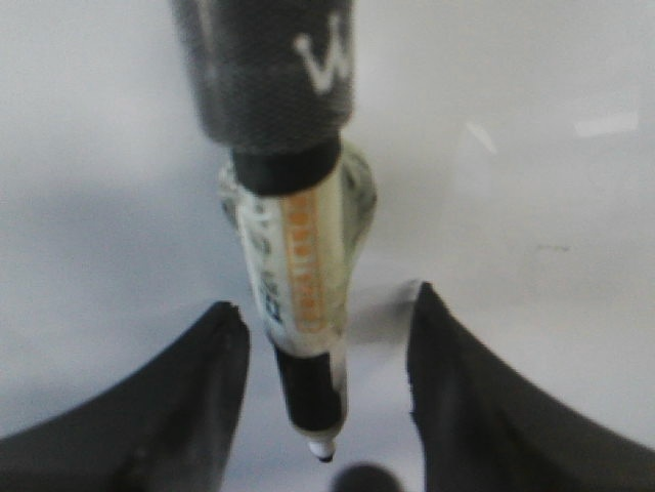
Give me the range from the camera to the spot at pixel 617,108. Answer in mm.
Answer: That's 96mm.
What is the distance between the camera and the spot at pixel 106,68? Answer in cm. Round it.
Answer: Estimated at 9cm.
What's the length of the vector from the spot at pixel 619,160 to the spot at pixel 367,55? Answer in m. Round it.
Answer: approx 0.06m
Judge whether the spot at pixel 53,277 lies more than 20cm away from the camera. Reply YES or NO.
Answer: NO
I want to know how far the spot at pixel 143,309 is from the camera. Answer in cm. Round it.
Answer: I'd say 14cm.
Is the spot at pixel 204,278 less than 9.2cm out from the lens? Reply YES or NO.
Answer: NO
